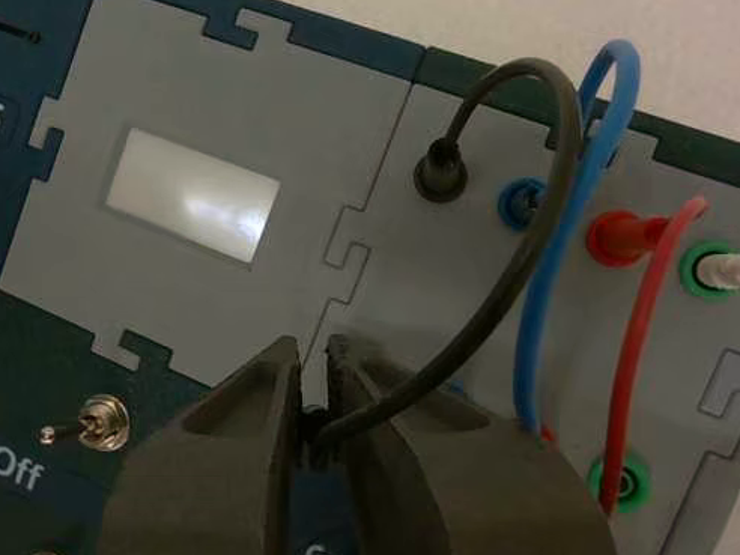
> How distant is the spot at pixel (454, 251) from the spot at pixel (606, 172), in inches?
~1.6in
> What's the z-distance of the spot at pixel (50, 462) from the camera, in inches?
~7.3in
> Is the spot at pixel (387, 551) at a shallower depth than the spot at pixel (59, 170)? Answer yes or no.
Yes
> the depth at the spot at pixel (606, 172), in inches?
~6.6in
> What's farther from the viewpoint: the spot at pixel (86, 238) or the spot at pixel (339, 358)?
The spot at pixel (86, 238)
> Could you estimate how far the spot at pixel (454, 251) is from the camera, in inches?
~6.7in
